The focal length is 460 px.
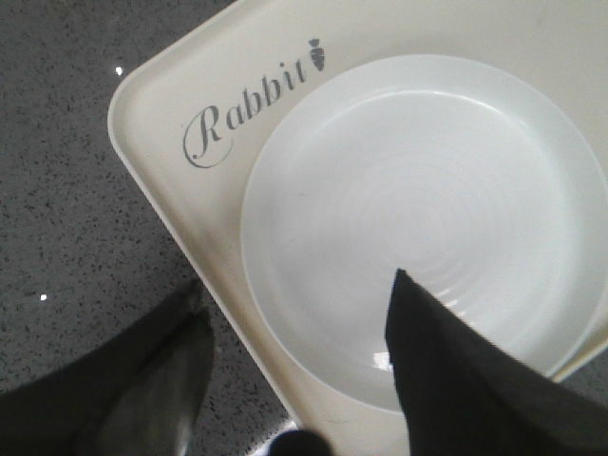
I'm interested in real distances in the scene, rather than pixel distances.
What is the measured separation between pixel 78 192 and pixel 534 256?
0.253 meters

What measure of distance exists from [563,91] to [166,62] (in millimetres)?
223

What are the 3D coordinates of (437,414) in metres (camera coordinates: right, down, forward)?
(0.026, 0.040, 0.091)

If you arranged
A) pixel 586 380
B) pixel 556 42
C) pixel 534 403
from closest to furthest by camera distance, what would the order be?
1. pixel 534 403
2. pixel 586 380
3. pixel 556 42

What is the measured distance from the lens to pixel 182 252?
0.855 feet

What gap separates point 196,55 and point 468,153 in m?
0.165

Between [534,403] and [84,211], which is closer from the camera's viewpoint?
[534,403]

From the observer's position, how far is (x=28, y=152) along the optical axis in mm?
274

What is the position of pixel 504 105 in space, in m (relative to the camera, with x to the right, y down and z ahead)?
(0.107, -0.054, 0.251)

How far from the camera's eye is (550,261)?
0.799 ft

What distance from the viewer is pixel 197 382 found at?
0.105 meters

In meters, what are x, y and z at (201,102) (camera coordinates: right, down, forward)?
(-0.059, -0.060, 0.270)

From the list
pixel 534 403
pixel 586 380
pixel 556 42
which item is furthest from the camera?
pixel 556 42

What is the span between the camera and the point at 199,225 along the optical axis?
25.9 centimetres

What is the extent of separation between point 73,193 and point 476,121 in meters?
0.230

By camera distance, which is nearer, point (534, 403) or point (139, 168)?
point (534, 403)

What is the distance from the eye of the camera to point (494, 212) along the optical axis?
0.819 ft

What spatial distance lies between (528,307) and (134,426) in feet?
0.722

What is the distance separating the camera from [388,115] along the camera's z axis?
0.848 feet

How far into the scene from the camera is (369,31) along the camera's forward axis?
27.0 centimetres

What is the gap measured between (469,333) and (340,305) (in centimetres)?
16.1

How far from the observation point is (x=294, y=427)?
0.243 m

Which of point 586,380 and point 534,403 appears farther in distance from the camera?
point 586,380
